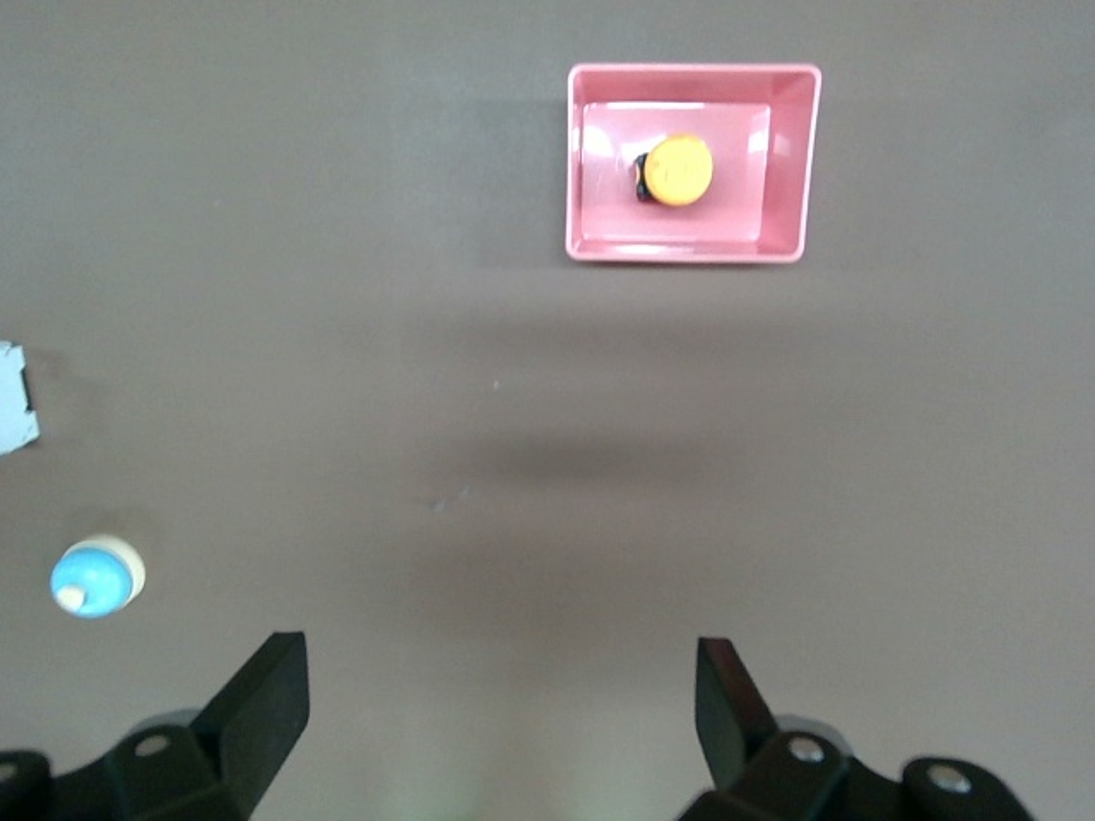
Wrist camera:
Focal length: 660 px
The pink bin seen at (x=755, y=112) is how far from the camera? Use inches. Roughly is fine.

Seen from the camera, the pink bin seen at (x=755, y=112) lies at a depth of 18 inches.

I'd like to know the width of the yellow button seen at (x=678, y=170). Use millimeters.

A gripper closing on the yellow button seen at (x=678, y=170) needs an opening of about 40 millimeters.

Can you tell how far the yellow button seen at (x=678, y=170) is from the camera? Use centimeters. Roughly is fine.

In this image, the depth of the yellow button seen at (x=678, y=170) is roughly 38 centimeters.

